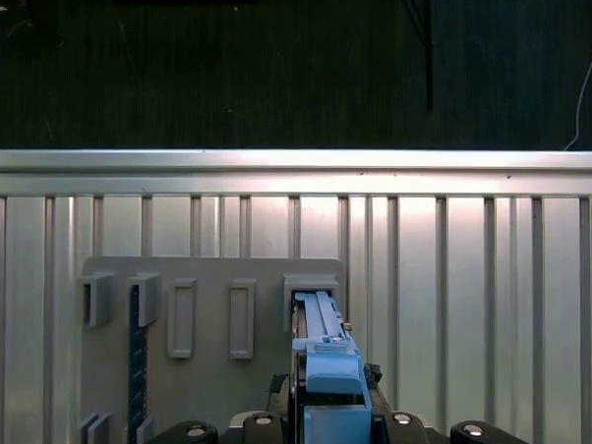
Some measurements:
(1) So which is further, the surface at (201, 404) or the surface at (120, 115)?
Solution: the surface at (120, 115)
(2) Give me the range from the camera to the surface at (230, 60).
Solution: 1141 mm
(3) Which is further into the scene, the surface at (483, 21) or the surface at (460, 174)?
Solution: the surface at (483, 21)
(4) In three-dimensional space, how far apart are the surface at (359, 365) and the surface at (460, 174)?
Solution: 234 mm
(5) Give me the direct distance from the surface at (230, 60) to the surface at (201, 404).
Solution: 1049 mm
